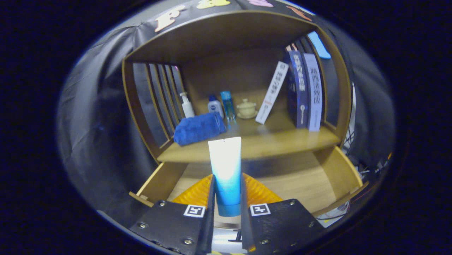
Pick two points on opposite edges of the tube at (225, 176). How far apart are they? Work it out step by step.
Actual size ≈ 3.2 cm
Endpoints: (214, 177), (241, 176)
Apparent size = √((241 - 214)² + (177 - 176)²) = 27 px
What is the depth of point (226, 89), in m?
0.507
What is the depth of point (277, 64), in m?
0.411
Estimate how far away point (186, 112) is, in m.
0.486
